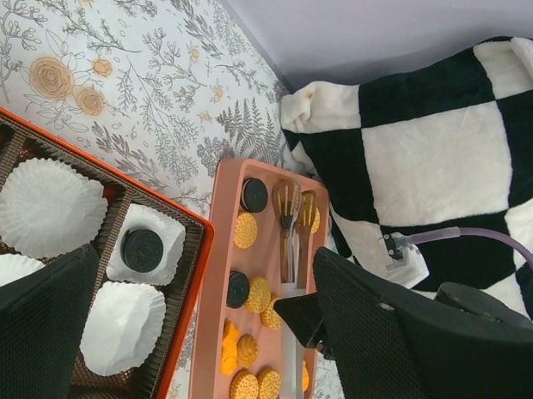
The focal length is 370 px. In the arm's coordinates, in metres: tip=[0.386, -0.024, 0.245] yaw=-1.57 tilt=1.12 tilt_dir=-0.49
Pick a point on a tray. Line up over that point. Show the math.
Tray: at (256, 260)
Where the gripper would land: (23, 235)
Error right in the image ≈ 0.298 m
Error up in the image ≈ -0.041 m
Image right, in the arm's axes = (cos(yaw), sin(yaw)) = (cos(-1.57), sin(-1.57)) = (0.001, -1.000)
Image up, in the arm's axes = (-sin(yaw), cos(yaw)) = (1.000, 0.001)
Move = error right * image right + error up * image up = 0.298 * (0.001, -1.000) + (-0.041) * (1.000, 0.001) = (-0.041, -0.298) m
Target = tip + move = (0.386, -0.024) + (-0.041, -0.298) = (0.345, -0.322) m
Distance to move = sqrt((-0.041)^2 + (-0.298)^2) = 0.301 m
Lined up before the move (within 0.02 m)? 0.301 >= 0.02, so no
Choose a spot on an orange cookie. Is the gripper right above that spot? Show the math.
Orange cookie: at (243, 384)
Where the gripper would land: (23, 235)
Error right in the image ≈ 0.266 m
Error up in the image ≈ -0.199 m
Image right, in the arm's axes = (cos(yaw), sin(yaw)) = (cos(-1.57), sin(-1.57)) = (0.001, -1.000)
Image up, in the arm's axes = (-sin(yaw), cos(yaw)) = (1.000, 0.001)
Move = error right * image right + error up * image up = 0.266 * (0.001, -1.000) + (-0.199) * (1.000, 0.001) = (-0.199, -0.266) m
Target = tip + move = (0.386, -0.024) + (-0.199, -0.266) = (0.187, -0.290) m
Distance to move = sqrt((-0.199)^2 + (-0.266)^2) = 0.332 m
Lined up (within 0.02 m)? 0.332 >= 0.02, so no
